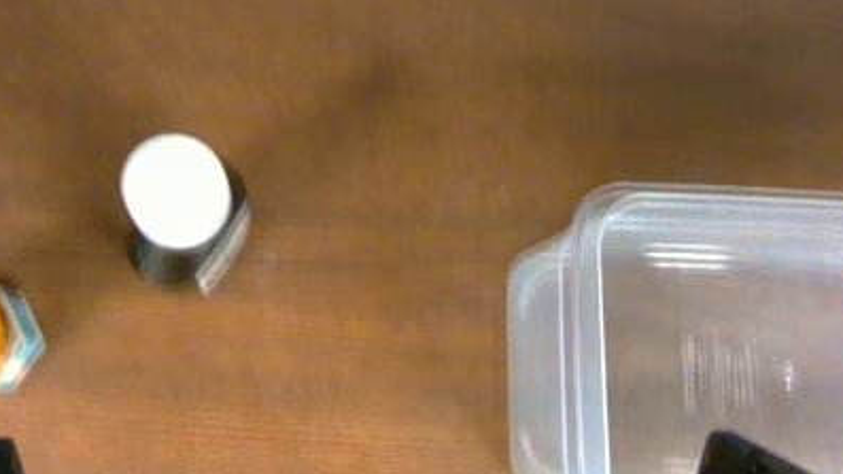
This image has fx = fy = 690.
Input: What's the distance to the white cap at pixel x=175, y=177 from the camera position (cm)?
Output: 20.3 cm
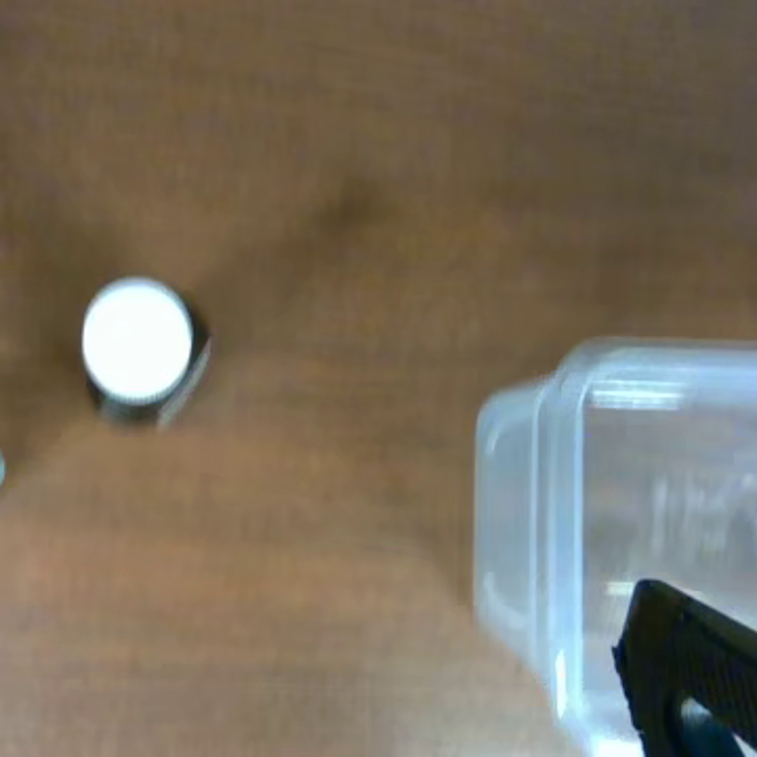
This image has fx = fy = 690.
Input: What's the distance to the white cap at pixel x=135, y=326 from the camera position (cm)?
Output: 19.2 cm
